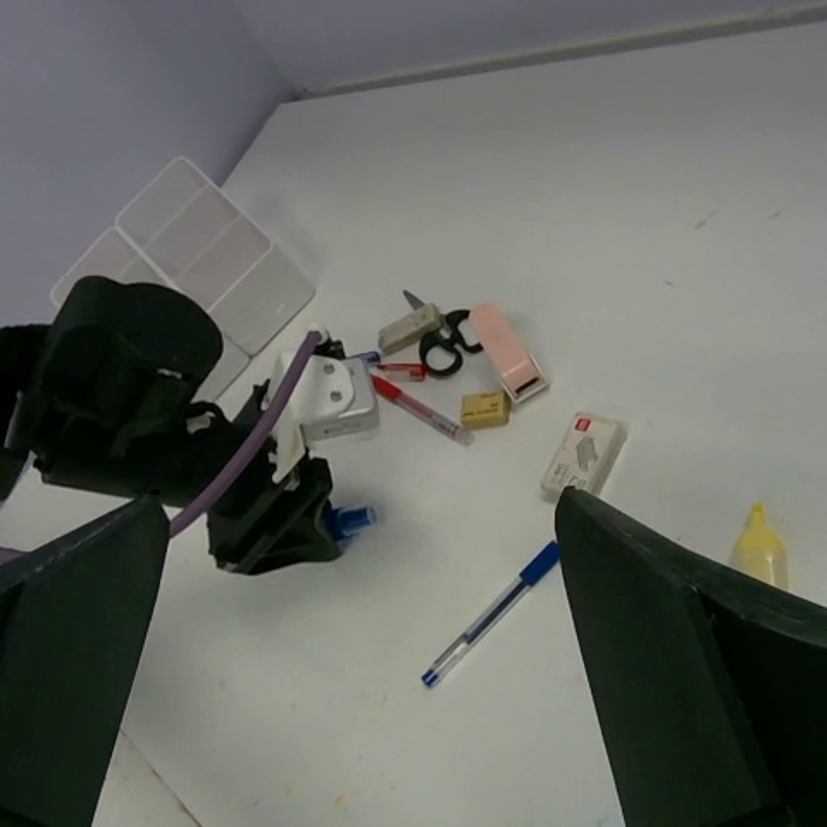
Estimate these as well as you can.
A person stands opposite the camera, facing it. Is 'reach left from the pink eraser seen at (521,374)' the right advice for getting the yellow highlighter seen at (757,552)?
yes
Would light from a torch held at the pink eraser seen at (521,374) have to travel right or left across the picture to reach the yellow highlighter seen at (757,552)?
right
